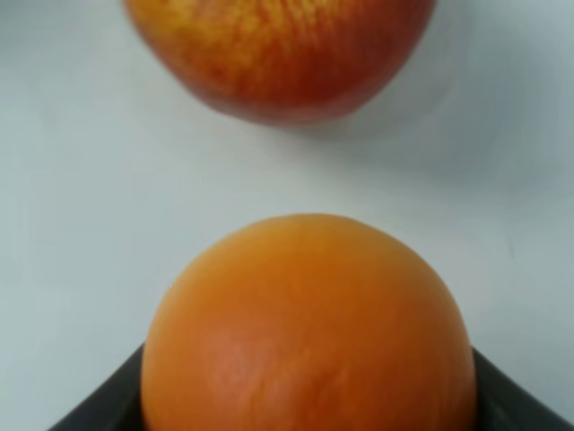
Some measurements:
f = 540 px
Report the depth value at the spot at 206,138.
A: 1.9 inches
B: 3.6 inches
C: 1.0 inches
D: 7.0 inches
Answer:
D: 7.0 inches
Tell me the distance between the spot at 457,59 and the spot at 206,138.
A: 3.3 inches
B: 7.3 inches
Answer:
A: 3.3 inches
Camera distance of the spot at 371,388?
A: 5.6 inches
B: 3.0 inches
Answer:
B: 3.0 inches
